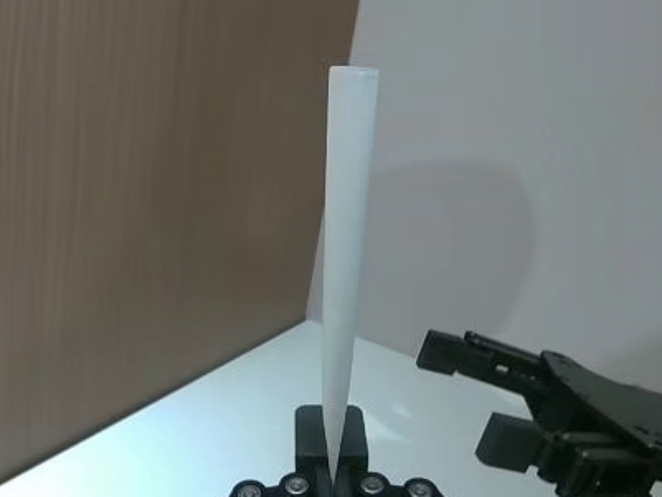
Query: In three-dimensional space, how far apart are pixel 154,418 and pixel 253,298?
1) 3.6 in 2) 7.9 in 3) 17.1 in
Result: 2
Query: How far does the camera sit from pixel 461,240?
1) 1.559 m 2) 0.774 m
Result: 2
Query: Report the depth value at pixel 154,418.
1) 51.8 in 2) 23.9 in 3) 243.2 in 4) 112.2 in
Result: 2
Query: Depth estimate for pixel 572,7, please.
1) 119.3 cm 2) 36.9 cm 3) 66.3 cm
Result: 3
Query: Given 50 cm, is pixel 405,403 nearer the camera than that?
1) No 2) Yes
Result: 1
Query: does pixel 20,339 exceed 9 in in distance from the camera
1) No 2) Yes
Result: 2
